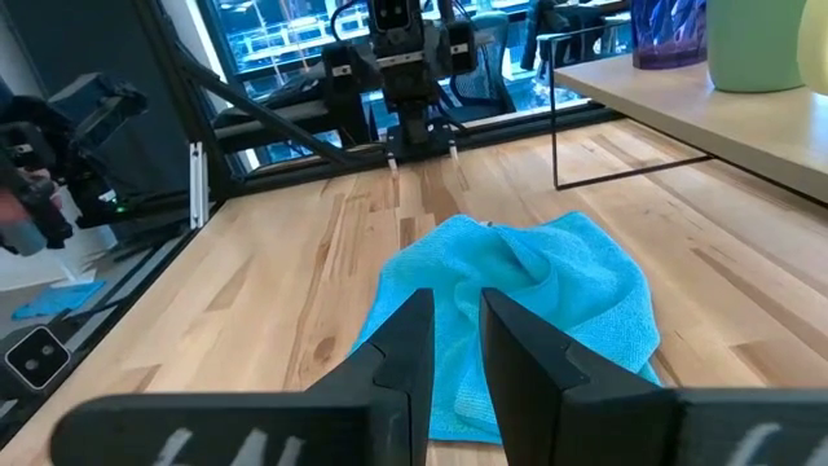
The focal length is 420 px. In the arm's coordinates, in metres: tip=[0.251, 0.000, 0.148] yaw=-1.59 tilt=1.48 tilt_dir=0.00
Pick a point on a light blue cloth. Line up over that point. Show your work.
Light blue cloth: pixel (556, 264)
Where the gripper would land: below the picture
Error right in the picture ≈ 0.071 m
Error up in the picture ≈ 0.184 m
Picture right, in the arm's axes = (cos(yaw), sin(yaw)) = (cos(-1.59), sin(-1.59)) = (-0.019, -1.000)
Picture up, in the arm's axes = (-sin(yaw), cos(yaw)) = (1.000, -0.019)
Move = error right × picture right + error up × picture up = 0.071 × (-0.019, -1.000) + 0.184 × (1.000, -0.019) = (0.183, -0.074) m
New position = tip + move = (0.251, 0.000) + (0.183, -0.074) = (0.434, -0.074) m
Distance to move = √(0.183² + (-0.074)²) = 0.197 m
Lined up before moving (within 0.02 m)? 0.197 ≥ 0.02, so no
